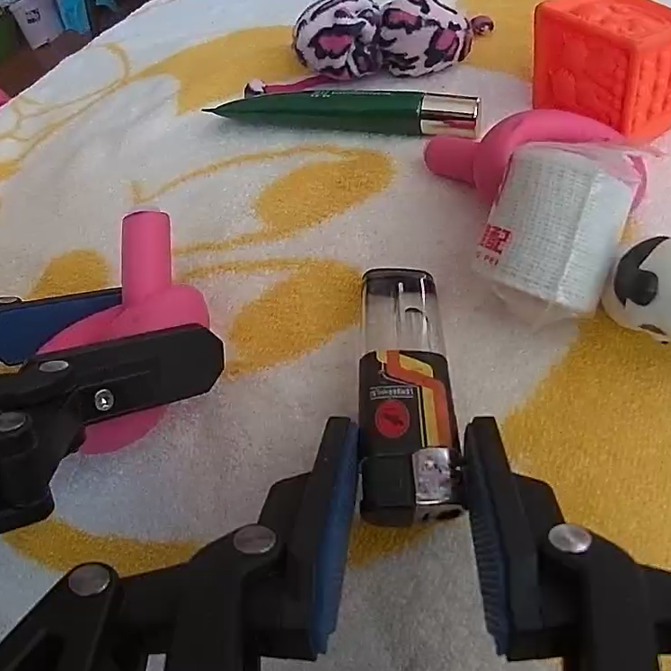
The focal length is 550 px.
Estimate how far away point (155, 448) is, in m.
0.146
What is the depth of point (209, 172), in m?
0.229
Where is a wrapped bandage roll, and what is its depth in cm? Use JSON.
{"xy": [554, 238], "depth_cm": 13.5}
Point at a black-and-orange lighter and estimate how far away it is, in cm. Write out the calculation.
Position in the image: (401, 391)
Endpoints: (358, 398), (452, 395)
Size in pixels = √((452 − 358)² + (398 − 395)²) = 94 px
True size ≈ 2.2 cm
Distance from the camera = focal length × true size / size in pixels = 550 × 2.2 / 94 = 12.9 cm
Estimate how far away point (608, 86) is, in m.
0.194
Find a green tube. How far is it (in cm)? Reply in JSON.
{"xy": [343, 112], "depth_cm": 22.7}
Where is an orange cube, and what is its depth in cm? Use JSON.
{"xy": [613, 58], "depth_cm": 18.4}
